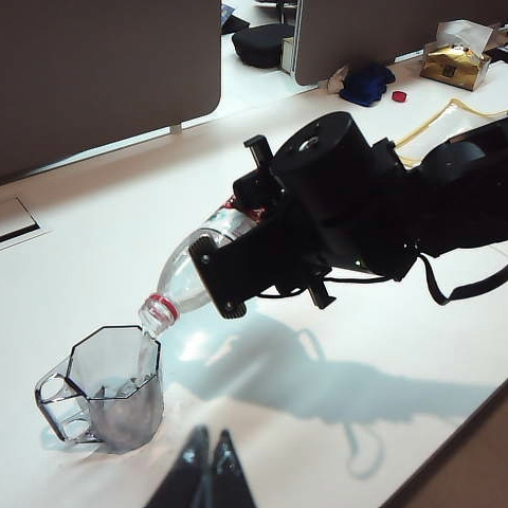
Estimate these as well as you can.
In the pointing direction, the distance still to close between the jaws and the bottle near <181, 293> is 28.3 cm.
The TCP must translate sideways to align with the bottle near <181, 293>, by 6.1 cm left.
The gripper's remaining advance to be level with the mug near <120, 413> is 23.2 cm.
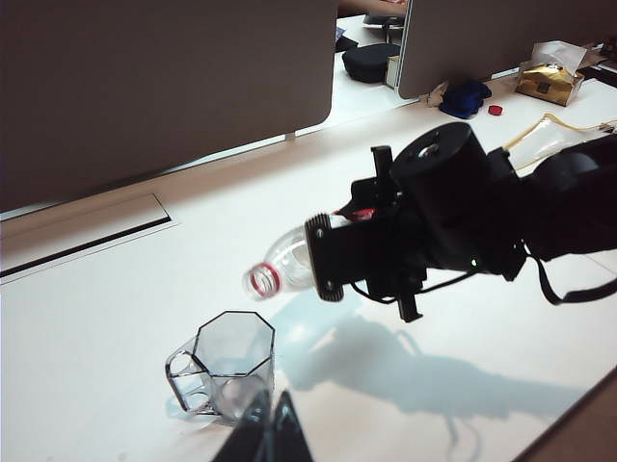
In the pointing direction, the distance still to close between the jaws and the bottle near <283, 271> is 26.8 cm.
